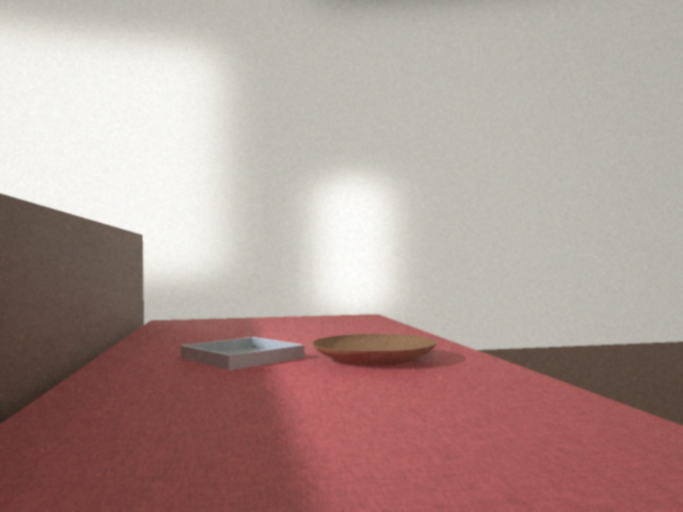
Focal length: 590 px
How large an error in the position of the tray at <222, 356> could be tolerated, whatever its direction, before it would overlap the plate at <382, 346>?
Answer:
1.6 cm.
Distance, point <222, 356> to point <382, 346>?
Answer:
31.4 cm.
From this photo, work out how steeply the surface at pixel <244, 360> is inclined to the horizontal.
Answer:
89°.
